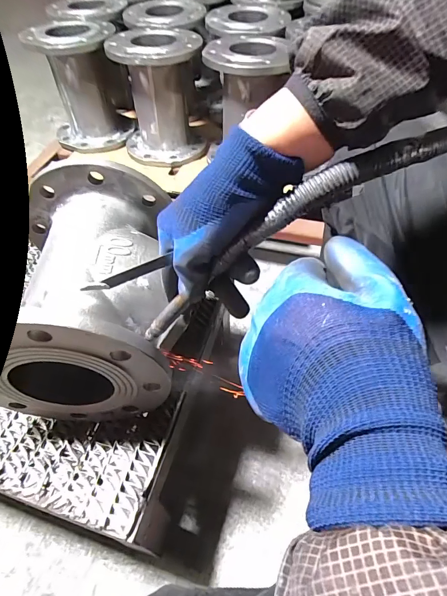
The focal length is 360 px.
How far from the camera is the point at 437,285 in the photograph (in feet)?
1.218

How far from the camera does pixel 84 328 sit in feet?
0.962

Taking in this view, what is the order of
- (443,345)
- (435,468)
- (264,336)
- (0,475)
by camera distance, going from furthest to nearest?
(0,475), (443,345), (264,336), (435,468)

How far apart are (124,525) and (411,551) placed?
348 mm

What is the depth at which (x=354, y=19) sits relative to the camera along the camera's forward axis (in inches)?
8.46

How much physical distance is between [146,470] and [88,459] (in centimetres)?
7.0

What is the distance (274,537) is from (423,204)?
0.504 m

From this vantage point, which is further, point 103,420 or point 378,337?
point 103,420

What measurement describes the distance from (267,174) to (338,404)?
175mm

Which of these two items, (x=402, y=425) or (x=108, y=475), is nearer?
(x=402, y=425)

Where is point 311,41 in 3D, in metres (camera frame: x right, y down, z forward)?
(0.053, -0.156, 0.219)

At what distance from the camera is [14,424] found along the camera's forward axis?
0.450 metres

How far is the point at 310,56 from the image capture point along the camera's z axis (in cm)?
22.1

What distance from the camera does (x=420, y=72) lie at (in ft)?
0.685

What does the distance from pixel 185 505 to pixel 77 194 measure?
48.6 centimetres

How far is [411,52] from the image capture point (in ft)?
0.665

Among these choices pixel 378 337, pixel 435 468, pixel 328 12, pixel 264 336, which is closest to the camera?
pixel 435 468

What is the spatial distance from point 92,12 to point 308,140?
100.9 centimetres

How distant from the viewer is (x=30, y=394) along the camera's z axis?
0.380 meters

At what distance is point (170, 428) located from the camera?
1.447 feet

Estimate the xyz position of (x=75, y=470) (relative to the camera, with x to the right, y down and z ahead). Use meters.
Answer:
(-0.171, 0.199, 0.414)

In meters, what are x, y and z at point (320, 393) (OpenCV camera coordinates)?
(0.044, 0.044, 0.165)

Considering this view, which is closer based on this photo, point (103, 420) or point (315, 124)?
point (315, 124)
